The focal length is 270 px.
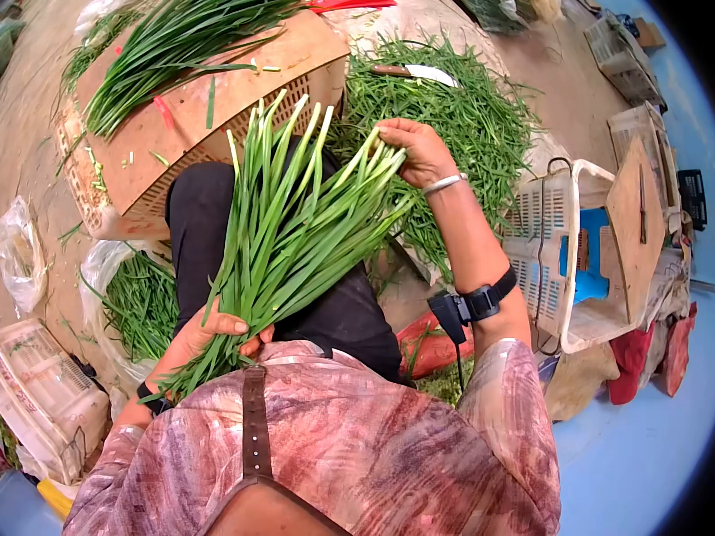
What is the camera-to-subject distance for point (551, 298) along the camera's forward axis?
59.1 cm

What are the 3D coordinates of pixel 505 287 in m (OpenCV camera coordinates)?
(0.175, 0.022, 0.289)

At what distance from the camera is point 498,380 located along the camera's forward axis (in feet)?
0.699

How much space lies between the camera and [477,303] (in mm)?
297

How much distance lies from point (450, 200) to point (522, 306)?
0.501ft

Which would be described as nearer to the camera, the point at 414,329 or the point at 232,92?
the point at 232,92

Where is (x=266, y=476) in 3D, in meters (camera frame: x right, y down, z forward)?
(-0.057, 0.142, 0.139)

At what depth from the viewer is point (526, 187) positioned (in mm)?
682

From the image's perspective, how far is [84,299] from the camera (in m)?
0.495

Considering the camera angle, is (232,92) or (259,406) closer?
(259,406)

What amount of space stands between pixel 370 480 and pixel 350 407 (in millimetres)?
66

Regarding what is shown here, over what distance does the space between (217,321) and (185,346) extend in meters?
0.074

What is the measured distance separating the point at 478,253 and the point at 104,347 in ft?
3.323

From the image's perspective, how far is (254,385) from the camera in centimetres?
21.9

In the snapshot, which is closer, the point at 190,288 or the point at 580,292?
the point at 190,288

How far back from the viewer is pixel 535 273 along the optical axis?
0.643 metres

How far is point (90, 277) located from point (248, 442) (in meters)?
0.773

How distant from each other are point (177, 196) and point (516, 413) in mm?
437

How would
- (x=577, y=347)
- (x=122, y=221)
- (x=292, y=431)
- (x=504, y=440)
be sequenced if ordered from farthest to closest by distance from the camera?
(x=577, y=347) → (x=122, y=221) → (x=292, y=431) → (x=504, y=440)

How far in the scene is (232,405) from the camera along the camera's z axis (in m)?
0.194

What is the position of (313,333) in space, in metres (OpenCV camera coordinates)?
(-0.057, 0.086, 0.352)

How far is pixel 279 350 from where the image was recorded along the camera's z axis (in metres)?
0.318

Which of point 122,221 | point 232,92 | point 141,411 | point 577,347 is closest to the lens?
point 141,411
